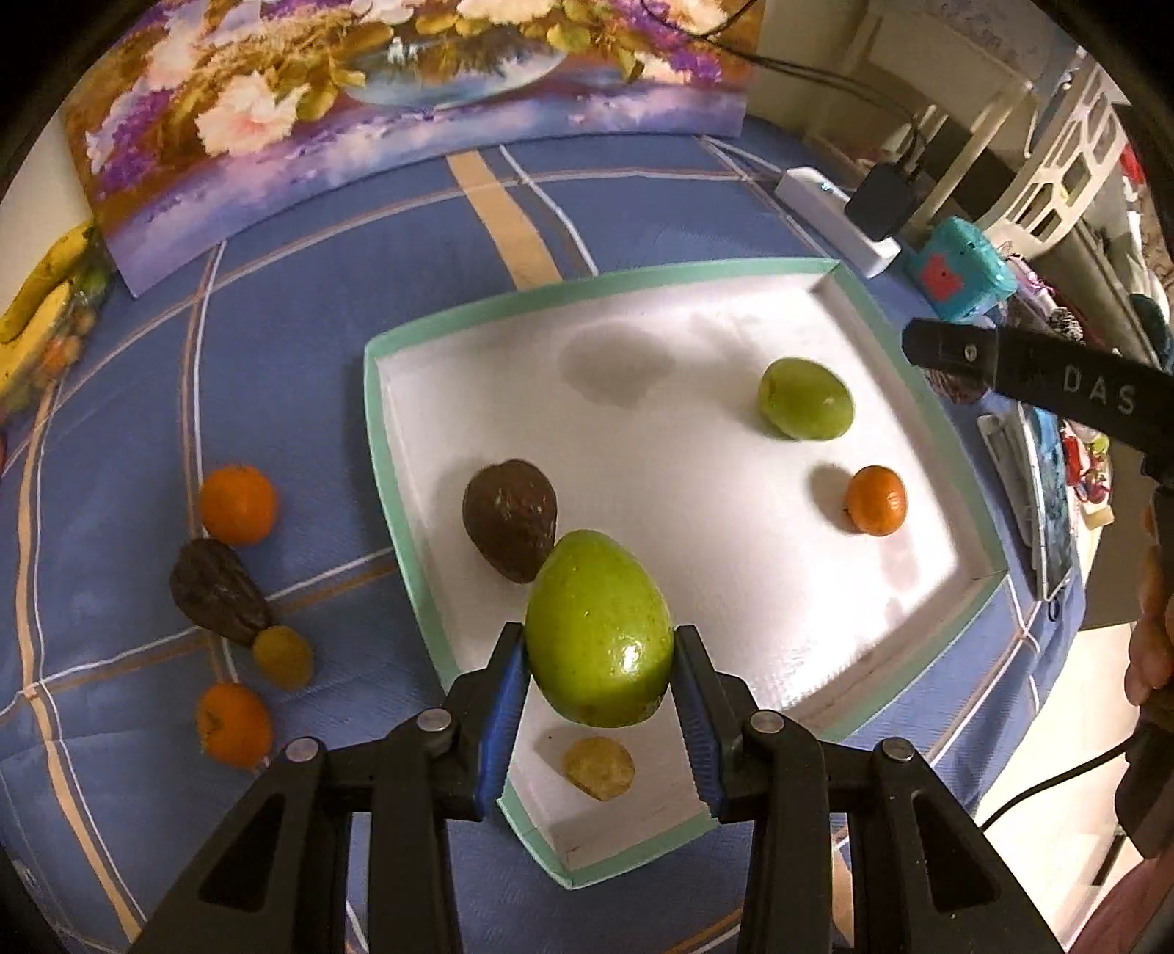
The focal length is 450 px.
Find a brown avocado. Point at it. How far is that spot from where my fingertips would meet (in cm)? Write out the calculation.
Where the fingertips would meet: at (592, 632), depth ≈ 13.1 cm
Brown avocado: at (508, 519), depth ≈ 14.9 cm
Ahead = object depth − fingertip depth = 14.9 − 13.1 = 1.8 cm
Right of the fingertips ≈ -2.8 cm
Down from the fingertips ≈ -3.4 cm
Distance = √(ahead² + right² + down²) = √(1.8² + (-2.8)² + (-3.4)²) = 4.8 cm
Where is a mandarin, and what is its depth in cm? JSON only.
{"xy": [874, 500], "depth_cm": 17.8}
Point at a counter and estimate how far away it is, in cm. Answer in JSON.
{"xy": [292, 310], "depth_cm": 18.9}
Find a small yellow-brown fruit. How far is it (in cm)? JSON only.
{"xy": [281, 657], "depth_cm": 13.1}
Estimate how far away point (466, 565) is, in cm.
16.8
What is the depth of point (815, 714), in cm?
17.0
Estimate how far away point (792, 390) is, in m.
0.179
